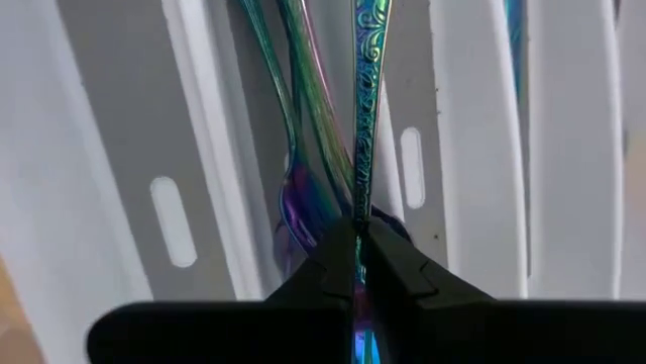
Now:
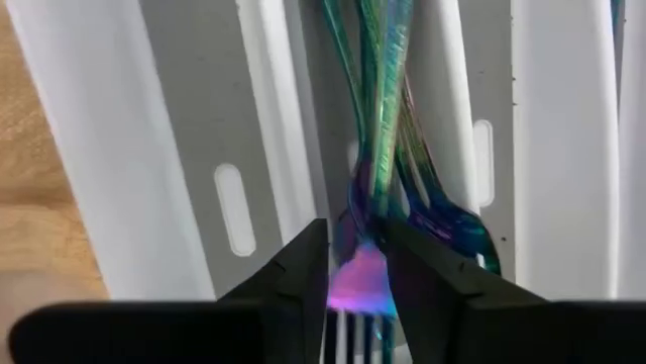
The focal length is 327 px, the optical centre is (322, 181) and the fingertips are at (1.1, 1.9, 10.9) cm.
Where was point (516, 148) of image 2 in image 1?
[442, 153]
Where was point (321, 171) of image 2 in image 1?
[260, 184]
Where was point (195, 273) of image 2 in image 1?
[131, 284]
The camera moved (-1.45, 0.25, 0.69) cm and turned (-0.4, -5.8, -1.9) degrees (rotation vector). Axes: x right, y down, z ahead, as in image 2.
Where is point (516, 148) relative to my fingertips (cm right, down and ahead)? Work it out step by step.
Match in image 1: (442, 153)
Lens distortion: small
Corrected for the turn = (442, 153) rotated by (0.4, 5.8, 1.9) degrees = (482, 154)
Disparity in x = 482 - 516 = -34 px
Pixels from centre = 482 - 322 = 160 px
Depth = (focal length · move right - pixels from centre · move ahead) / disparity = (327 · (-1.45) - 160 · 0.69) / (-34) = (-474.15 - 110.4) / (-34) = -584.55 / (-34) = 17.2 cm
Right of the camera = (x - centre x) · depth / focal length = (516 - 322) · 17.2 / 327 = 10.2 cm
Down from the camera = (y - centre y) · depth / focal length = (148 - 181) · 17.2 / 327 = -1.7 cm
From the fingertips = (right, down, depth) - fingertips = (10.2, -1.7, 17.2) - (1.1, 1.9, 10.9) = (9.1, -3.6, 6.3) cm
Between the fingers? no
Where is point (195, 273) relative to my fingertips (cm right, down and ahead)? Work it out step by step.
Match in image 1: (131, 284)
Lens distortion: small
Corrected for the turn = (131, 284) rotated by (0.4, 5.8, 1.9) degrees = (170, 271)
Disparity in x = 170 - 195 = -25 px
Pixels from centre = 170 - 322 = -152 px
Depth = (focal length · move right - pixels from centre · move ahead) / disparity = (327 · (-1.45) - (-152) · 0.69) / (-25) = (-474.15 - (-104.88)) / (-25) = -369.27 / (-25) = 14.8 cm
Right of the camera = (x - centre x) · depth / focal length = (195 - 322) · 14.8 / 327 = -5.7 cm
Down from the camera = (y - centre y) · depth / focal length = (273 - 181) · 14.8 / 327 = 4.2 cm
From the fingertips = (right, down, depth) - fingertips = (-5.7, 4.2, 14.8) - (1.1, 1.9, 10.9) = (-6.8, 2.3, 3.9) cm
Between the fingers? no
